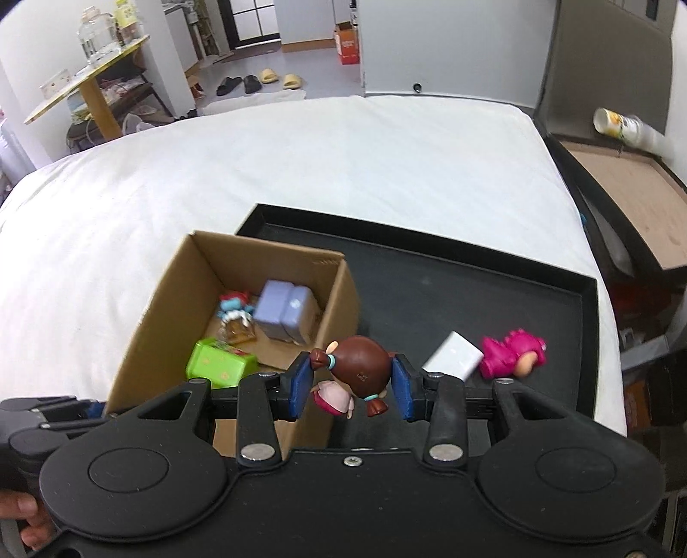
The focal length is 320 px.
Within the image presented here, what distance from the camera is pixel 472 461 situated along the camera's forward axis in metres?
0.056

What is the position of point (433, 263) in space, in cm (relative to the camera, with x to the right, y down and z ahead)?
(9.1, -2.7, 35.0)

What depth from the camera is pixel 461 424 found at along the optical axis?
0.068 m

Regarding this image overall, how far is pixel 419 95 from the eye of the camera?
4.741ft

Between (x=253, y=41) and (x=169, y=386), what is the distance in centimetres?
356.2

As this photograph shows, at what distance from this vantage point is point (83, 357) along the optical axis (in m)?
0.324

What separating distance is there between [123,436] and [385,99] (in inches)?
27.20

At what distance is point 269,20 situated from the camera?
2283 millimetres

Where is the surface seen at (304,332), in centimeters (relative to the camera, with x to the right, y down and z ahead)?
(-4.3, 4.1, 28.8)

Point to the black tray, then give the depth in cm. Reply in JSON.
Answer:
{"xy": [494, 295], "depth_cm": 32.2}

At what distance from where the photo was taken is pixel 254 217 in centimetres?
38.5

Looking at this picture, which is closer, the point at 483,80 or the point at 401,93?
the point at 483,80

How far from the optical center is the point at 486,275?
336 millimetres

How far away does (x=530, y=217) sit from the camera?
0.383m

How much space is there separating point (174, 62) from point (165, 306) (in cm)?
199.5

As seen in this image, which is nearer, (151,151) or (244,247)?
(244,247)

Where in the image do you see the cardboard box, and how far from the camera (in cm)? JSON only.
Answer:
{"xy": [171, 292], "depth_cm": 25.8}

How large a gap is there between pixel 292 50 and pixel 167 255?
8.889ft

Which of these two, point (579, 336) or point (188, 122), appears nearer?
point (579, 336)
